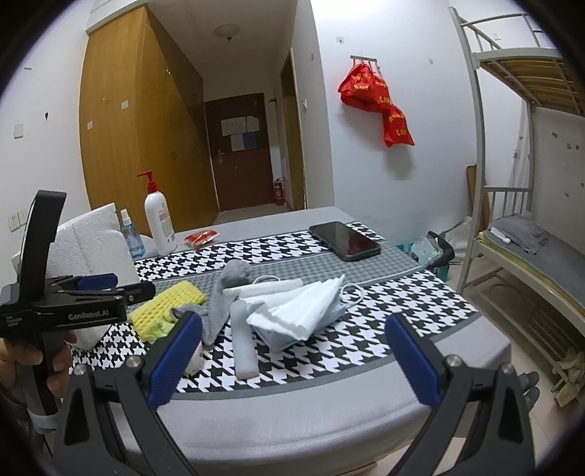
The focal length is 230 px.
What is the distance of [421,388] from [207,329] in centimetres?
21.1

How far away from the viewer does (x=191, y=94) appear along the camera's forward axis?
2336mm

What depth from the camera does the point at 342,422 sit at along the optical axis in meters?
0.132

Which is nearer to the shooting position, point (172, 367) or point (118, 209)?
point (172, 367)

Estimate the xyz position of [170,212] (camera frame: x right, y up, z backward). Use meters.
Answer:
(-1.055, 0.318, -1.719)

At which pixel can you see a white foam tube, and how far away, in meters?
(244, 338), 0.217 meters

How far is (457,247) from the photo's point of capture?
148.9cm

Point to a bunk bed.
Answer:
(563,265)

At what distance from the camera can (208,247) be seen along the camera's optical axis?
47.4 centimetres

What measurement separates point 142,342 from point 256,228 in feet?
1.269

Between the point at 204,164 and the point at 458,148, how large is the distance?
330.4cm

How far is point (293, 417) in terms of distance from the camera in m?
0.142

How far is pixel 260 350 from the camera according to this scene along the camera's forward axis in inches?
8.34

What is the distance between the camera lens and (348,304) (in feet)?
0.850

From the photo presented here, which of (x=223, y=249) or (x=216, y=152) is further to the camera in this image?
(x=216, y=152)

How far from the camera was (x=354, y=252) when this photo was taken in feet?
1.187

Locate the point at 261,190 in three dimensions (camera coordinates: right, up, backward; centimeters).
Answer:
(-56.9, 104.8, -391.8)

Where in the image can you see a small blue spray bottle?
(129, 238)

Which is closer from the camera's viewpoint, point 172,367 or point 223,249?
point 172,367

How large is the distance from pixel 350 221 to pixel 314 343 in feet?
1.225
